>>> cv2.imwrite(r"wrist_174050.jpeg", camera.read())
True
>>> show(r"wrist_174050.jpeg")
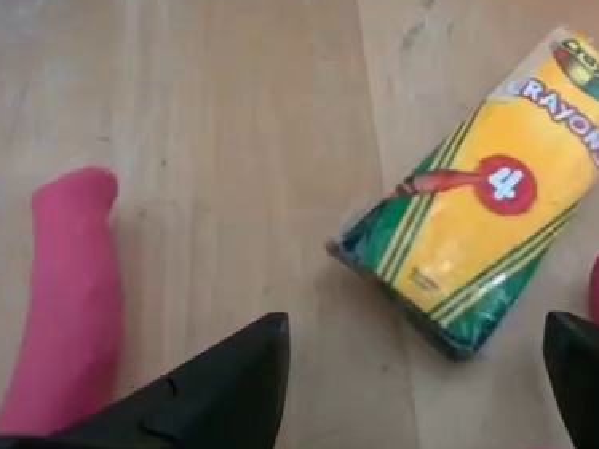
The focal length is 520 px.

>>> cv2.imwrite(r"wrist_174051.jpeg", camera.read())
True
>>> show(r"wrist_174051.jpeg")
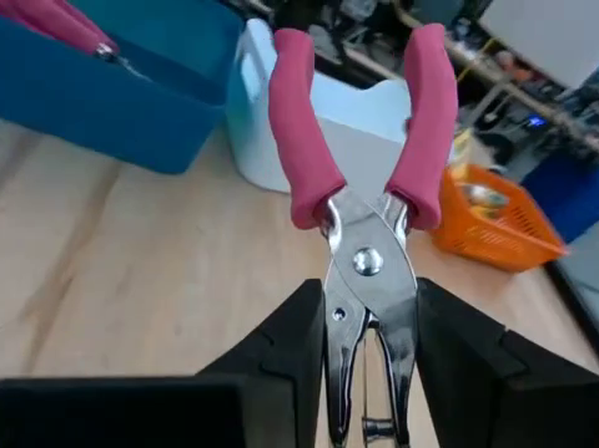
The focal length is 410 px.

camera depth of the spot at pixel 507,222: 48.9 centimetres
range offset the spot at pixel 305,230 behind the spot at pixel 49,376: 14.7 centimetres
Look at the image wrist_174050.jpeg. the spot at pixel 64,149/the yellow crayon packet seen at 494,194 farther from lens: the spot at pixel 64,149
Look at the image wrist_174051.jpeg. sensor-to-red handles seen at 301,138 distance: 11.7 centimetres
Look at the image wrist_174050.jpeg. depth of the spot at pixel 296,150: 14.0 centimetres
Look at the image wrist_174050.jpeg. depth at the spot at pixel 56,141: 14.3 centimetres
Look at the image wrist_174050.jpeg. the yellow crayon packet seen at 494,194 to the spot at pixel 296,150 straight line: 5.4 centimetres
